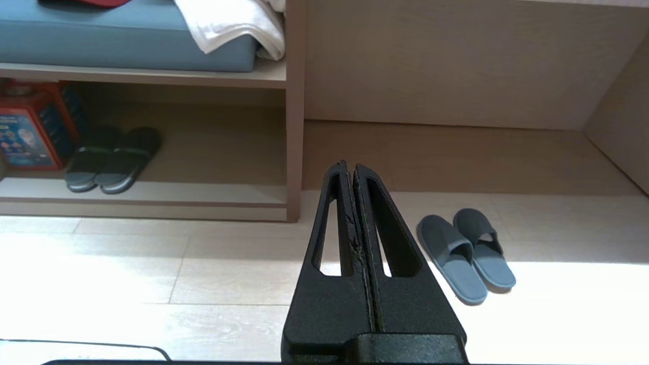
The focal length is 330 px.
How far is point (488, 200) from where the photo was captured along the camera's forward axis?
105.8 cm

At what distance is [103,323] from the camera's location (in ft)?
2.336

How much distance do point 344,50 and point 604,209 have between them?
1.002m

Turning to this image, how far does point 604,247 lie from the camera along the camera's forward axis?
947 mm

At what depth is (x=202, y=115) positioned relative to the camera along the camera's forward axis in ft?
3.877

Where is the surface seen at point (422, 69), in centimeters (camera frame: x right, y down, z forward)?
(35.3, -41.0, 120.0)

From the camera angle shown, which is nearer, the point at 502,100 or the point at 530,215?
the point at 530,215

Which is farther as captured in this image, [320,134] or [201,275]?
[320,134]

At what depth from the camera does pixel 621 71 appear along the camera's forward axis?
120.4 centimetres

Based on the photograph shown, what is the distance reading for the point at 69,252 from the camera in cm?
83.4

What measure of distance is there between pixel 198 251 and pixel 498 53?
117.1 cm

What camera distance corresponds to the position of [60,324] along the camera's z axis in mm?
706

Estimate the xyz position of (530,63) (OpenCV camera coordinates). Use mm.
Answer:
(741, -428, 1189)

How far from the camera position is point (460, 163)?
118.9 cm

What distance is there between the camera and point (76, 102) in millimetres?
1001

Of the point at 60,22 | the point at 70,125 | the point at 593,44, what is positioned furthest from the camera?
the point at 593,44

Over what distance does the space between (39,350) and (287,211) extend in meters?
0.599

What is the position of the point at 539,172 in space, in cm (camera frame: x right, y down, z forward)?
(76.1, -3.4, 117.0)

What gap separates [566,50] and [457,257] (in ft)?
2.867

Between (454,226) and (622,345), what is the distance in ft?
1.459

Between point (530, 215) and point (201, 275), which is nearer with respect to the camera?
point (201, 275)

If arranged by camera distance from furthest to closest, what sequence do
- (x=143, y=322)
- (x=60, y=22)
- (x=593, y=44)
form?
(x=593, y=44) → (x=143, y=322) → (x=60, y=22)

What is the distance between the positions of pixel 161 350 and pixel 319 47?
989 mm
